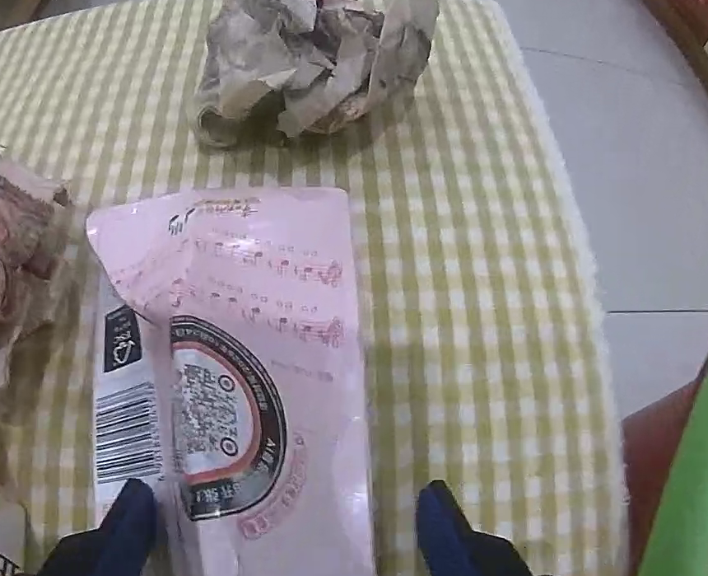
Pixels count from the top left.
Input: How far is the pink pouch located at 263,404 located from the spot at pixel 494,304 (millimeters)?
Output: I'd say 91 millimetres.
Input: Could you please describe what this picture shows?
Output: A pink printed package lies on a green and white checked tablecloth near crumpled brown paper, with dark gripper tips at the bottom edge.
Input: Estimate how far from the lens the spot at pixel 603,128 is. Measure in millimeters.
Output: Looks like 849 millimetres.
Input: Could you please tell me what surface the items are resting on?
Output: A table with a checked cloth
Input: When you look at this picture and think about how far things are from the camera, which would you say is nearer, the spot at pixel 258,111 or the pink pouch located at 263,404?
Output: The pink pouch located at 263,404 is closest.
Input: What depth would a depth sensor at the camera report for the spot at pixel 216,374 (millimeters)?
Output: Looks like 92 millimetres.
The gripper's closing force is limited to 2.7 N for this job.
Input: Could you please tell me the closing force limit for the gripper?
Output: The gripper's closing force limit is 2.7 N.
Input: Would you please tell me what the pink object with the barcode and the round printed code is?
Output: It is a pink plastic package or pouch.
